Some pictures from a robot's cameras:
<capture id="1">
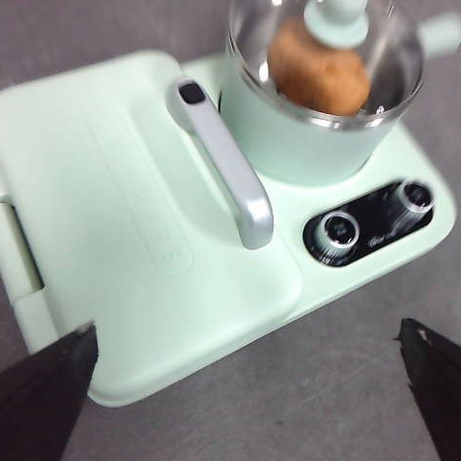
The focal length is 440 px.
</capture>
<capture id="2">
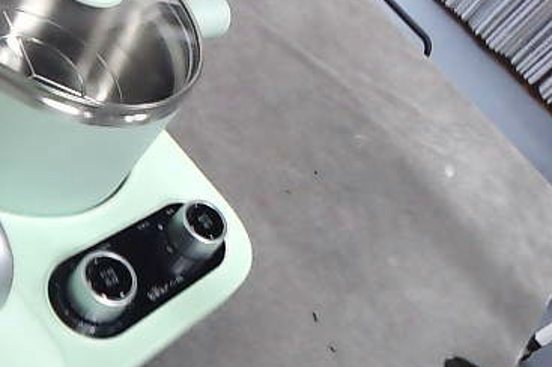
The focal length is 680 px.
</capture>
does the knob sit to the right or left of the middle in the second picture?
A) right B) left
B)
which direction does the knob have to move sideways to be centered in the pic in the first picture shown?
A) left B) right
A)
